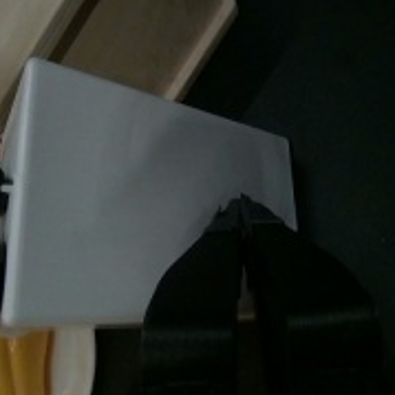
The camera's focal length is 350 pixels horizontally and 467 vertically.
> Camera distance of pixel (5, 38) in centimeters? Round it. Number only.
17
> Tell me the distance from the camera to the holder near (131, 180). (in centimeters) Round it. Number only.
13
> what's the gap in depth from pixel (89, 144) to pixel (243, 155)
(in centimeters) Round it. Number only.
4
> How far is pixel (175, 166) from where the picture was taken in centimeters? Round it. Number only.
14
